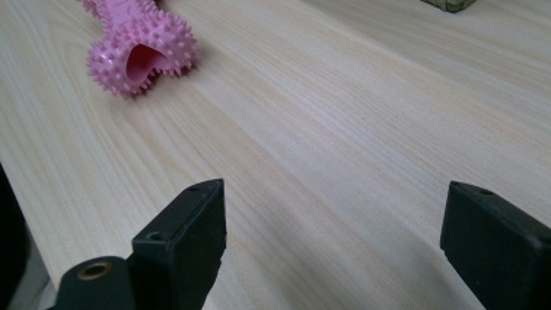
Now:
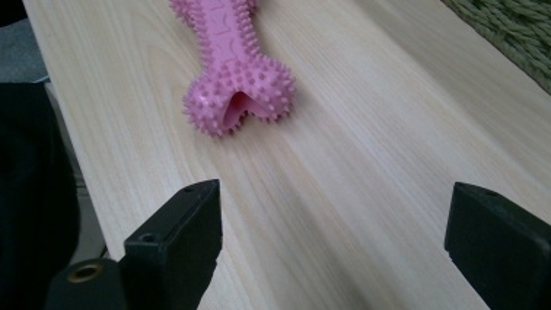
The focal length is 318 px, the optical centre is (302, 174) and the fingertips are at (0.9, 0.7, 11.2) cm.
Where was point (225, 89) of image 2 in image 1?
[123, 43]
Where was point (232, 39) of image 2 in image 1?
[129, 6]
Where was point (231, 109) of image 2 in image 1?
[135, 64]
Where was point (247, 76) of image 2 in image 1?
[142, 28]
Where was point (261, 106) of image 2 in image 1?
[162, 55]
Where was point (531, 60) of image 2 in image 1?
out of view
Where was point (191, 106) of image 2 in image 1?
[93, 64]
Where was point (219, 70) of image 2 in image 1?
[117, 29]
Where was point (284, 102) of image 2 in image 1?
[183, 47]
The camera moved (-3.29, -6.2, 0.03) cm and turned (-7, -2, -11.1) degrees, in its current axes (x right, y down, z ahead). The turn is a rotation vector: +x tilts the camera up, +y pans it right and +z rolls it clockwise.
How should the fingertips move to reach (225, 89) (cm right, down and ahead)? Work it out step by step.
Match in image 1: (123, 43)
Lens distortion: small
Corrected for the turn = (123, 43) rotated by (7, 2, 11.1) degrees = (159, -35)
Parallax in y = -35 - 89 = -124 px
Pixels from centre = -35 - 174 = -209 px
Depth = (focal length * move down - pixels from centre * move ahead) / parallax = (318 * (-6.2) - (-209) * 0.03) / (-124) = (-1971.6 - (-6.27)) / (-124) = -1965.33 / (-124) = 15.8 cm
Right of the camera = (x - centre x) * depth / focal length = (225 - 302) * 15.8 / 318 = -3.8 cm
Down from the camera = (y - centre y) * depth / focal length = (89 - 174) * 15.8 / 318 = -4.2 cm
Offset = (right, down, depth) - fingertips = (-3.8, -4.2, 15.8) - (0.9, 0.7, 11.2) = (-4.7, -4.9, 4.6) cm
Between the fingers? no
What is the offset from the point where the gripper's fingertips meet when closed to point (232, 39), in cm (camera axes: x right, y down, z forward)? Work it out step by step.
Match in image 1: (129, 6)
Lens distortion: small
Corrected for the turn = (129, 6) rotated by (7, 2, 11.1) degrees = (171, -76)
Parallax in y = -76 - 39 = -115 px
Pixels from centre = -76 - 174 = -250 px
Depth = (focal length * move down - pixels from centre * move ahead) / parallax = (318 * (-6.2) - (-250) * 0.03) / (-115) = (-1971.6 - (-7.5)) / (-115) = -1964.1 / (-115) = 17.1 cm
Right of the camera = (x - centre x) * depth / focal length = (232 - 302) * 17.1 / 318 = -3.8 cm
Down from the camera = (y - centre y) * depth / focal length = (39 - 174) * 17.1 / 318 = -7.3 cm
Offset = (right, down, depth) - fingertips = (-3.8, -7.3, 17.1) - (0.9, 0.7, 11.2) = (-4.7, -8.0, 5.9) cm
Between the fingers? no
